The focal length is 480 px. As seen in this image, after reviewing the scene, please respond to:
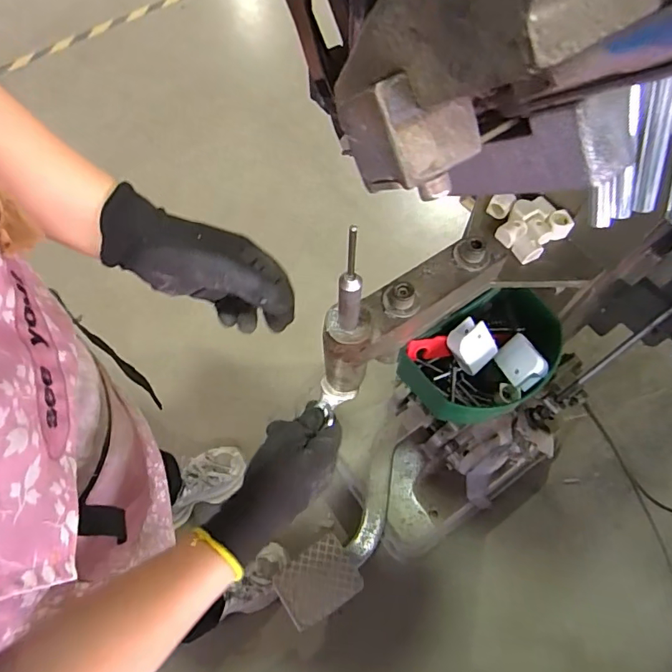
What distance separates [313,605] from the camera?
0.992 metres

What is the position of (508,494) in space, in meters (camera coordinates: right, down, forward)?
(0.448, 0.409, 1.236)

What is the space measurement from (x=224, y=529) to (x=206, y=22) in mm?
2451

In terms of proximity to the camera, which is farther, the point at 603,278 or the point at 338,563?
the point at 338,563

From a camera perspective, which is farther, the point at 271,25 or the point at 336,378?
the point at 271,25

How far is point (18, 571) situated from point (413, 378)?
0.324 metres

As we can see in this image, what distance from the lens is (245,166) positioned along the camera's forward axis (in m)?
1.847

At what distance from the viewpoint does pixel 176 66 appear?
2132mm

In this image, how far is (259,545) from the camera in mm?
376

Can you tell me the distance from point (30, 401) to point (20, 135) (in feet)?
0.642

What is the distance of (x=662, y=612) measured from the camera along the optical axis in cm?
104.1

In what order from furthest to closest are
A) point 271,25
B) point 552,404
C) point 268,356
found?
1. point 271,25
2. point 268,356
3. point 552,404

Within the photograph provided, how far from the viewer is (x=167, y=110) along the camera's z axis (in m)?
2.104

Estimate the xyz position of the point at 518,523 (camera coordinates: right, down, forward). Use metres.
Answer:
(0.476, 0.490, 1.245)

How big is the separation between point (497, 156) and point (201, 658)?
1.253 m

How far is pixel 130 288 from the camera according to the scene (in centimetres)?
148.8

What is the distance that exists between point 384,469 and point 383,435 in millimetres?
75

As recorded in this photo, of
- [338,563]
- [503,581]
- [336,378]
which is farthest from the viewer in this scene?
[503,581]

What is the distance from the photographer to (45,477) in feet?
0.760

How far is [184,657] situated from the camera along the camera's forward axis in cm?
106.1

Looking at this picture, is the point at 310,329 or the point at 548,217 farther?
the point at 310,329

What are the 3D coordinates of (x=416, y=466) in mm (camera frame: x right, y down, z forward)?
(192, 311, 1136)

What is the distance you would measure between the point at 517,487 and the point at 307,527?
55.2 centimetres
